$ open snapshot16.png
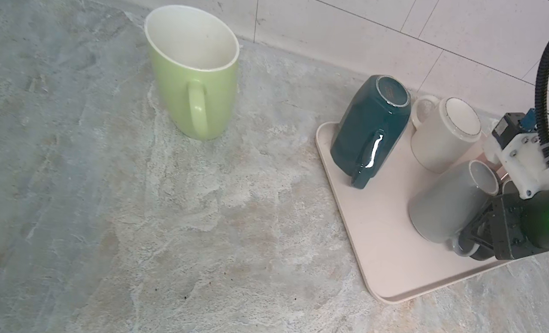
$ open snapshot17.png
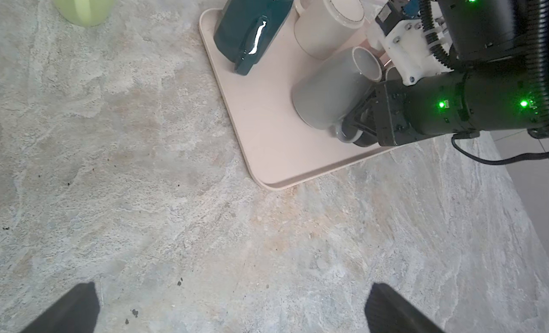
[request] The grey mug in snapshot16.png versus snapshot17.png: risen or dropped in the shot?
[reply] dropped
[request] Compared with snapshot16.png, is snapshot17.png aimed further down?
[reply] yes
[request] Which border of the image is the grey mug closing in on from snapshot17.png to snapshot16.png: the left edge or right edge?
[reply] right edge
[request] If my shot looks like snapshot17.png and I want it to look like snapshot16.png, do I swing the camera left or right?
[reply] left
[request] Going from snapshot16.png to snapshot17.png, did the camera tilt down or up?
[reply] down
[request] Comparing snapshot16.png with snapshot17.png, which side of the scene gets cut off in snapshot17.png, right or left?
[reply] left
